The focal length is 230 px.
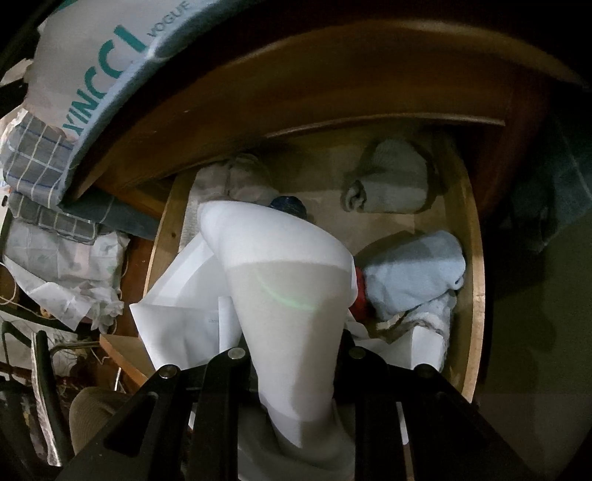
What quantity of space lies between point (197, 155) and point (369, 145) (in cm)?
20.4

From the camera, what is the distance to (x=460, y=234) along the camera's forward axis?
156 millimetres

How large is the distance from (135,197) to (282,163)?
214mm

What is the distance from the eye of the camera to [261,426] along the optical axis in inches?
2.59

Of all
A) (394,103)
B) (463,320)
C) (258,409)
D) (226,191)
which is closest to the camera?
(258,409)

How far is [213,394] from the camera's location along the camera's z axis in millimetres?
61

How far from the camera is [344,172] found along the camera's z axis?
0.865 feet

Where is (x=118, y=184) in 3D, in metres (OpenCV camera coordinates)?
(-0.217, -0.080, 0.206)

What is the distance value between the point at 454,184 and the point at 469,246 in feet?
0.206

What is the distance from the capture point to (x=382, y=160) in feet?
0.697

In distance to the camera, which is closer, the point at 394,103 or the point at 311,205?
the point at 394,103

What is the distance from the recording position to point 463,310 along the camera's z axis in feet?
0.451

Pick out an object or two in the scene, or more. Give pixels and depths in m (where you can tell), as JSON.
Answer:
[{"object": "light blue rolled garment", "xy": [414, 274], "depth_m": 0.156}, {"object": "grey rolled garment", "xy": [392, 185], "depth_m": 0.202}, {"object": "open wooden drawer", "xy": [470, 259], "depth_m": 0.130}, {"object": "printed bag", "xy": [96, 67]}]

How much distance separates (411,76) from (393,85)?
1.1cm

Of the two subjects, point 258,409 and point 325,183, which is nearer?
point 258,409

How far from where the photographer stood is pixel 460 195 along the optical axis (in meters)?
0.148

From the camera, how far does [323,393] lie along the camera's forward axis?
0.225 ft

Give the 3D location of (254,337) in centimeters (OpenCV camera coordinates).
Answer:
(-1.5, 3.1, 7.6)
